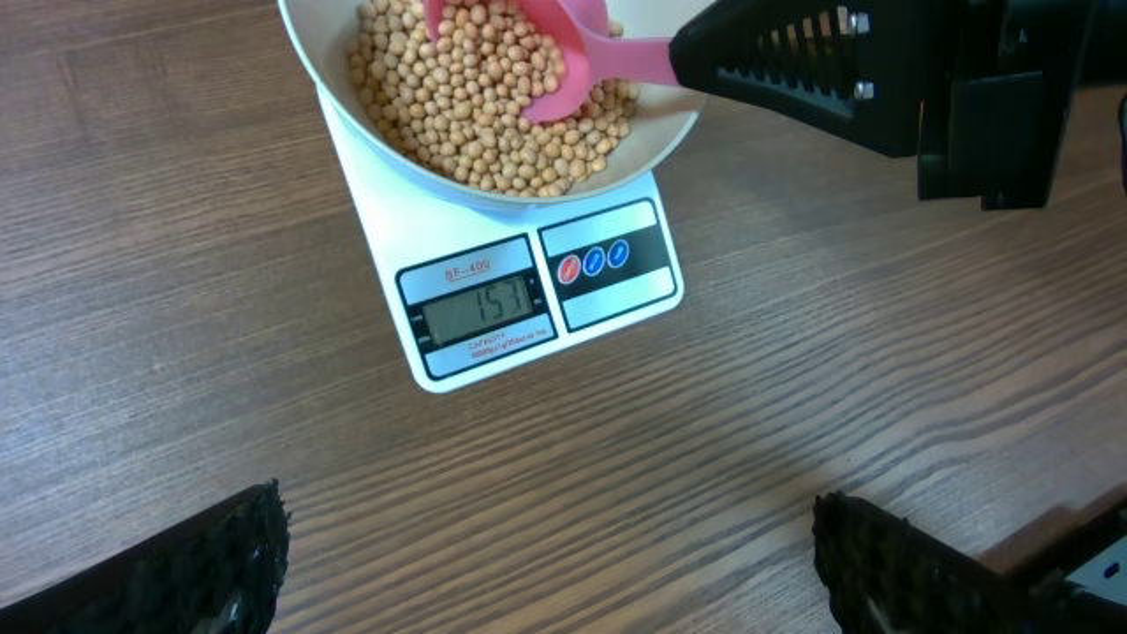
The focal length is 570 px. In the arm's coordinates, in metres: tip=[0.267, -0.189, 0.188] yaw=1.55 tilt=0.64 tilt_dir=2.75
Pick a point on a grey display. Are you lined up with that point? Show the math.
Grey display: at (476, 309)
Where the gripper would land if lowered straight down: (458, 433)
Error right in the picture ≈ 0.006 m
Error up in the picture ≈ 0.062 m
Picture right, in the arm's axes = (cos(yaw), sin(yaw)) = (cos(1.55), sin(1.55)) = (0.021, 1.000)
Picture up, in the arm's axes = (-sin(yaw), cos(yaw)) = (-1.000, 0.021)
Move = error right × picture right + error up × picture up = 0.006 × (0.021, 1.000) + 0.062 × (-1.000, 0.021) = (-0.062, 0.007) m
Target = tip + move = (0.267, -0.189) + (-0.062, 0.007) = (0.205, -0.182) m
Length of the move = √((-0.062)² + 0.007²) = 0.062 m
Lined up (within 0.02 m)? 0.062 ≥ 0.02, so no
